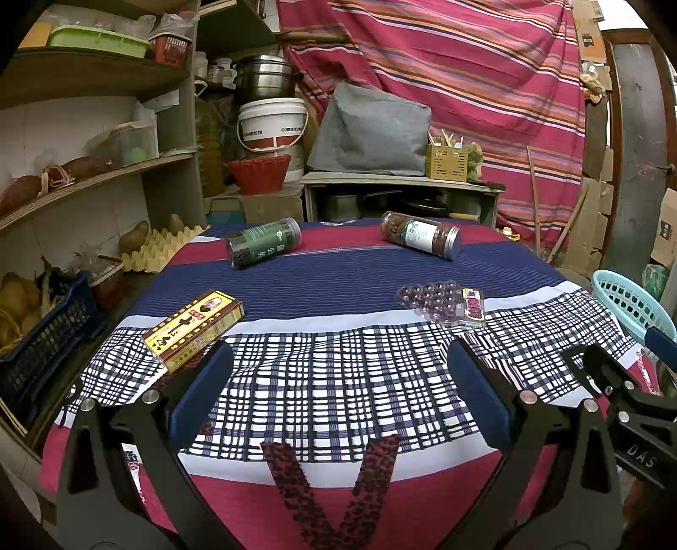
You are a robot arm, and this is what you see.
- Estimate depth: point (x=522, y=190). Report lengths in centimeters.
- around 121.9 cm
- From where the camera sits, does point (x=243, y=202) lie nearer than point (x=485, y=456)? Answer yes or no.
- no
- Please determine how far apart point (x=518, y=144) and point (x=523, y=199) are. Report lengths in centimeters.
- around 32.7 cm
- Depth estimate for point (x=523, y=199), please. Report lengths in centimeters.
- around 123.5 cm
- In this picture, how far from the camera is point (x=196, y=261) (centimeters)?
- around 44.0 cm
- Quick one: point (x=518, y=144) or point (x=166, y=314), which is farther out from the camera?
- point (x=518, y=144)
- distance from point (x=522, y=190) to point (x=243, y=202) (centimeters)?
- around 148.0 cm
